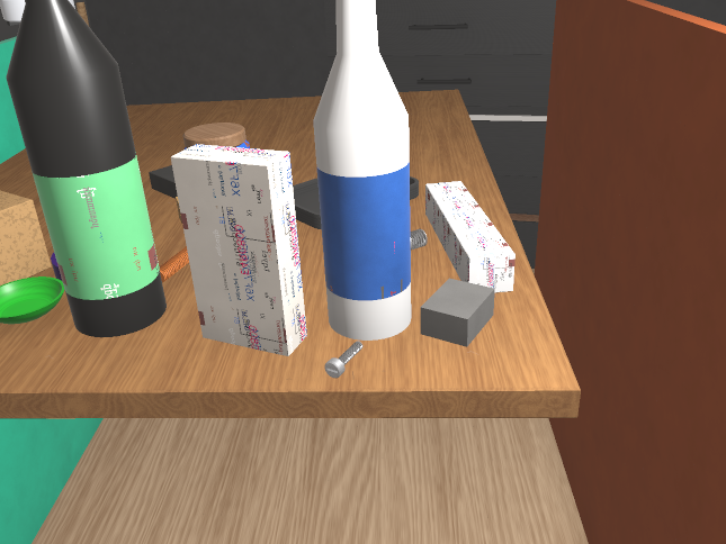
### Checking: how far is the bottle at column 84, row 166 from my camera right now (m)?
In this image, the depth of the bottle at column 84, row 166 is roughly 0.542 meters.

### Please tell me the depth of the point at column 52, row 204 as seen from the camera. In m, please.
Seen from the camera, the point at column 52, row 204 lies at a depth of 0.557 meters.

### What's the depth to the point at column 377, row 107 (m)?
The distance between the lens and the point at column 377, row 107 is 0.508 meters.

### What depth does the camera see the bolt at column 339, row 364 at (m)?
The bolt at column 339, row 364 is at a depth of 0.539 meters.

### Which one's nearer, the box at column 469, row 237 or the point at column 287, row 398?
Out of the box at column 469, row 237 and the point at column 287, row 398, closest to the camera is the point at column 287, row 398.

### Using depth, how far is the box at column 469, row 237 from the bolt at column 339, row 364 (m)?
The distance of the box at column 469, row 237 from the bolt at column 339, row 364 is about 0.214 meters.

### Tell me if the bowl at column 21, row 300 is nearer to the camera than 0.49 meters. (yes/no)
no

